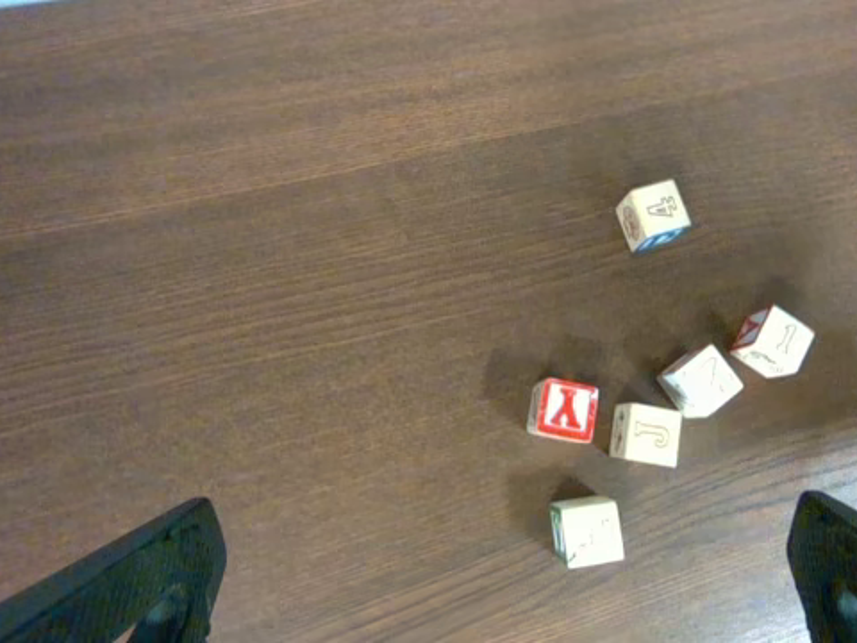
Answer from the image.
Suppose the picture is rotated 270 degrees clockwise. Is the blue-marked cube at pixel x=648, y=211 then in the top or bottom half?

top

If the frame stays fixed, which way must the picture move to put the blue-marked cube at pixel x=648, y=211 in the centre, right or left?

left

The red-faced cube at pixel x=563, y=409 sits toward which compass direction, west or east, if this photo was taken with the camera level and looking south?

west

